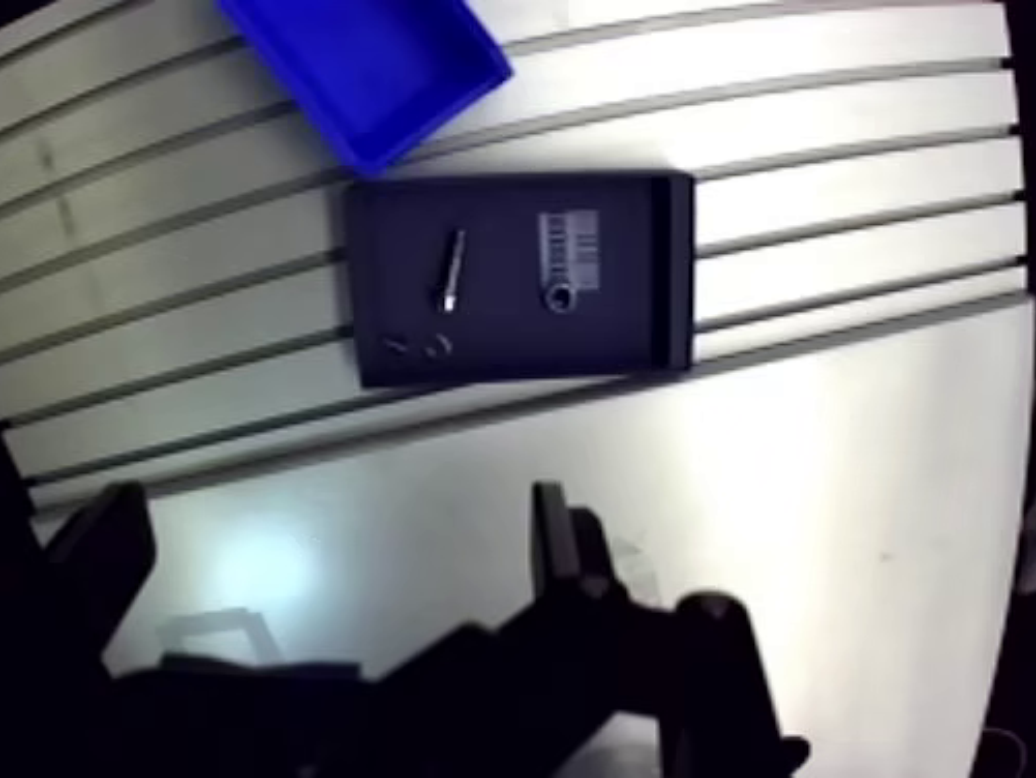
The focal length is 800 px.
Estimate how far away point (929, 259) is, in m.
0.492
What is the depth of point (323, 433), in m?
0.537
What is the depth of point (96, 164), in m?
0.460
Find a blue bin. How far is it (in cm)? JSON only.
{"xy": [381, 63], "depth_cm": 44.4}
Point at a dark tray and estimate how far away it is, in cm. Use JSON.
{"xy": [623, 334], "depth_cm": 50.5}
